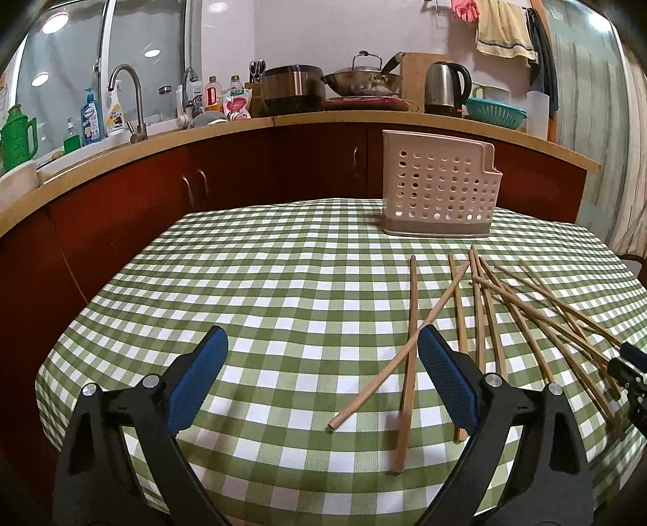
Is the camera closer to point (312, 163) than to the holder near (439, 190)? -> no
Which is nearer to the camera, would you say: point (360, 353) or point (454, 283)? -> point (360, 353)
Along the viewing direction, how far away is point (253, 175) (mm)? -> ~801 mm
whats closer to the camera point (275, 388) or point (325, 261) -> point (275, 388)
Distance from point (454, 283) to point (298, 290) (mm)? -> ~167 mm
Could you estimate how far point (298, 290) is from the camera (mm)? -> ~255 mm
